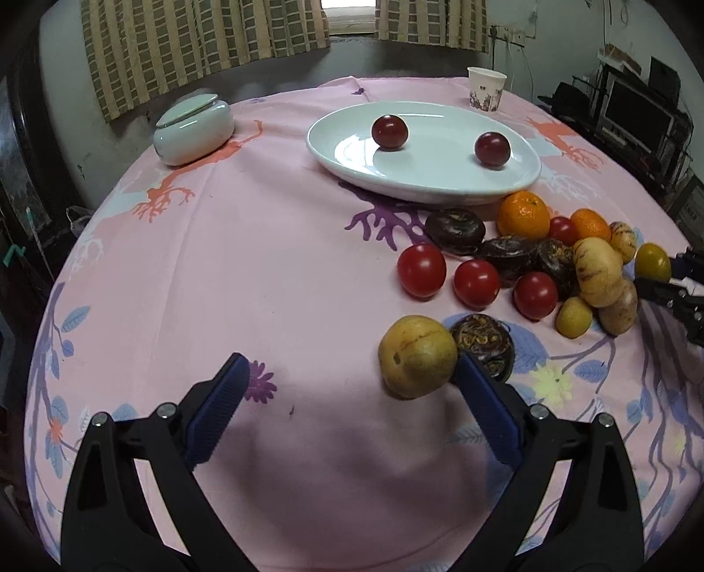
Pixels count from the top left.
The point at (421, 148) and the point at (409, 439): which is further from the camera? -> The point at (421, 148).
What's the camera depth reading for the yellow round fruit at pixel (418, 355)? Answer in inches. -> Roughly 4.2 inches.
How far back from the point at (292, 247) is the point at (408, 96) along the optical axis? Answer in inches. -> Roughly 8.4 inches.
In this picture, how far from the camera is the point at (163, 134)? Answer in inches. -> Roughly 11.1 inches.
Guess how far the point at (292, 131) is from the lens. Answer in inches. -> Roughly 13.4 inches.
